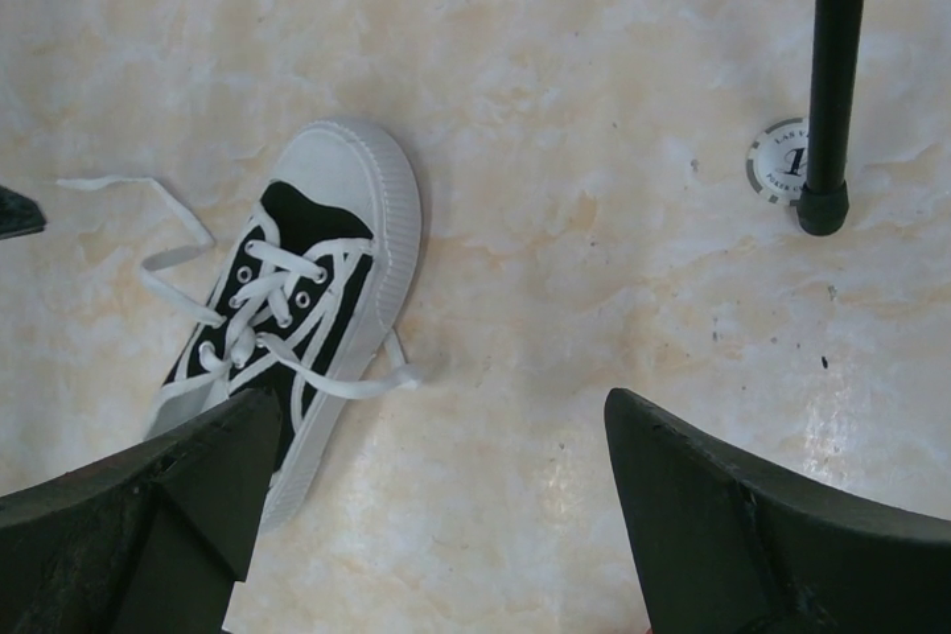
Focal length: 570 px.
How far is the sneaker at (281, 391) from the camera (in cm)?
32.5
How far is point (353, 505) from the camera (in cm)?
33.7
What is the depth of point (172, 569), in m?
0.092
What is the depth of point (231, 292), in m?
0.298
